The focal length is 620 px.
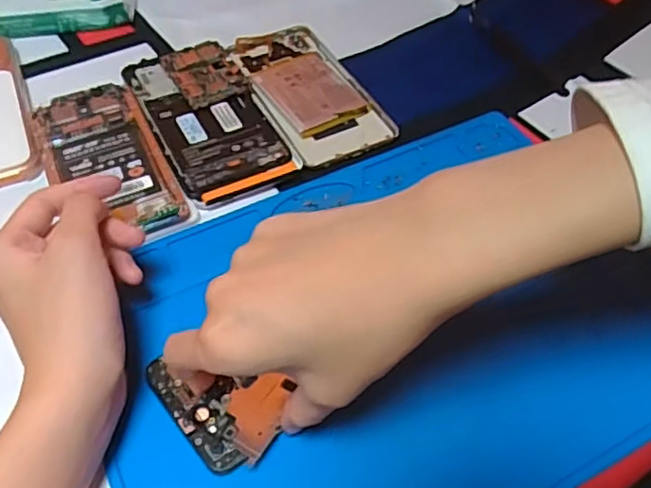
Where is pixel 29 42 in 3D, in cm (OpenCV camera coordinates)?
(-23.9, -16.3, 50.0)

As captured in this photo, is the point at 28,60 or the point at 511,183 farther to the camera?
the point at 28,60

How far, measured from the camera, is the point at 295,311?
223 mm

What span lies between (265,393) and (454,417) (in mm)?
94

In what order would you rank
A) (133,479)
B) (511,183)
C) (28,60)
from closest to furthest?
(511,183)
(133,479)
(28,60)

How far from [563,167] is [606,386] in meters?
0.16

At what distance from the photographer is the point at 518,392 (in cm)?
31.6

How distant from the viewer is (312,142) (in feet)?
1.41

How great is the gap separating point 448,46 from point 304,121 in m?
0.14

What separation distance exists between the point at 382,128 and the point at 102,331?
24.8cm

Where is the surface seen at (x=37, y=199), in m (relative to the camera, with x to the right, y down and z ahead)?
(-0.146, -0.023, 0.313)

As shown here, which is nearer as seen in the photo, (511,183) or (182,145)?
(511,183)

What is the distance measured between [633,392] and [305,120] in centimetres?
26.5

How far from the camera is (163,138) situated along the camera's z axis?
0.41 metres

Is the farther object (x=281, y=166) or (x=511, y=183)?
(x=281, y=166)

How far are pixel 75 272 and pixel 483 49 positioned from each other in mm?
358

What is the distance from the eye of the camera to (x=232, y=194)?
1.284ft

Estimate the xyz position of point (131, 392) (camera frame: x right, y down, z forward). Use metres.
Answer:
(-0.097, 0.075, 0.309)

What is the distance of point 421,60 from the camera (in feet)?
1.58

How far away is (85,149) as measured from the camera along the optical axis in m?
0.40

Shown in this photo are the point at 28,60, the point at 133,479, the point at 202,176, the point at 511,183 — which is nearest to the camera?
the point at 511,183

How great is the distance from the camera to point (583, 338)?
336 millimetres

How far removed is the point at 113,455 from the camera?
291mm
